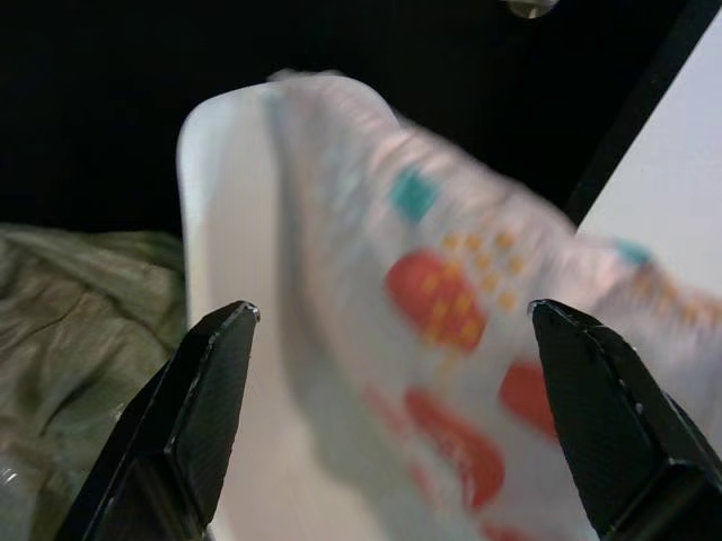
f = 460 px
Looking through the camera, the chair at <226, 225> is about 15.9 inches away.
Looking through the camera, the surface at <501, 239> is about 9.1 inches away.
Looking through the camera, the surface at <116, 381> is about 17.8 inches away.
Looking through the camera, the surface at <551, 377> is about 4.1 inches away.
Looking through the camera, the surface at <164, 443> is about 2.6 inches away.
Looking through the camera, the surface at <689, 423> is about 2.8 inches away.
